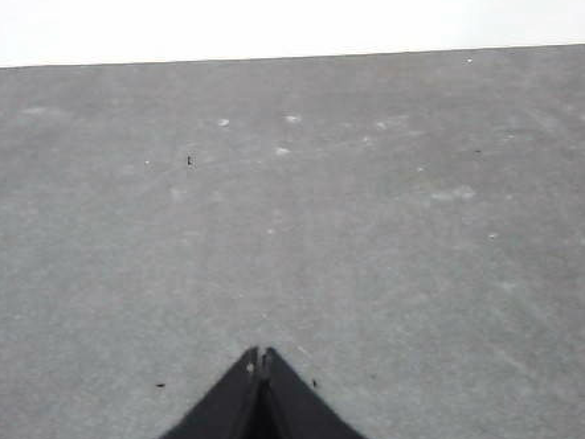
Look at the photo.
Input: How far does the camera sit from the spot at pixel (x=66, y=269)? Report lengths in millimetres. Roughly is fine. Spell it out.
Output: three hundred fifty-eight millimetres
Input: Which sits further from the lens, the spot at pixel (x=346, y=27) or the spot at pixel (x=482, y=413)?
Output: the spot at pixel (x=346, y=27)
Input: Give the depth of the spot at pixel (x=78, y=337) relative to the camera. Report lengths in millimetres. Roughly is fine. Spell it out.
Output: three hundred six millimetres
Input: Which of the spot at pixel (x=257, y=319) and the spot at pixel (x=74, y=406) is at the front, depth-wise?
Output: the spot at pixel (x=74, y=406)
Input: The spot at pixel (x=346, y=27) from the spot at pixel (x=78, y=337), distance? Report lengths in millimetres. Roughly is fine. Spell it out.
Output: five hundred twenty-three millimetres
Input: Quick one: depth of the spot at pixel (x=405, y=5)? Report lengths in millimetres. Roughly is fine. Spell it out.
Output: seven hundred four millimetres
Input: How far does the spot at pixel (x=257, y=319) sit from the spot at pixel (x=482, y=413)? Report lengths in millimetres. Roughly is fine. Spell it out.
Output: one hundred nineteen millimetres
